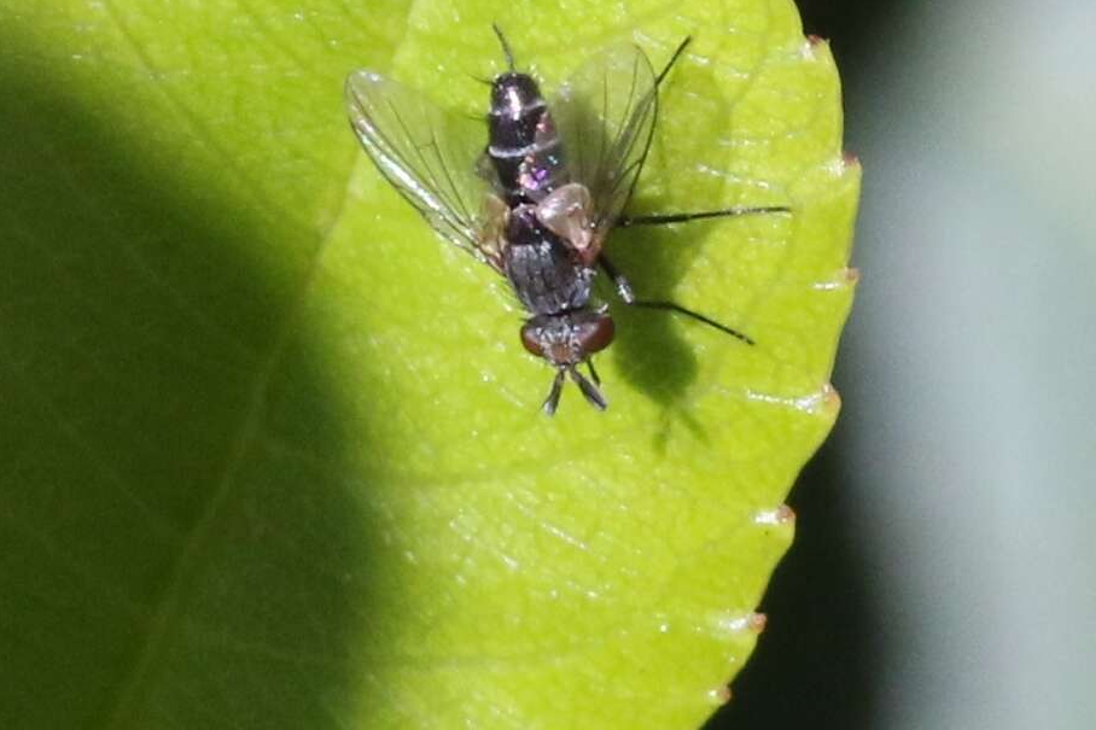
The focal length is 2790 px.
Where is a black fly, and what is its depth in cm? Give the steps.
Location: (535, 191)
Endpoints: (353, 74), (751, 344)
Span in the image = sqrt((751 - 353)**2 + (344 - 74)**2) = 481 px
Actual span ~ 1.1 cm
Depth = focal length * actual span / span in the image = 2790 * 1.1 / 481 = 6.4 cm
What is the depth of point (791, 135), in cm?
5.7
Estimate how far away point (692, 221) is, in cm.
5.9
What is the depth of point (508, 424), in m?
0.058
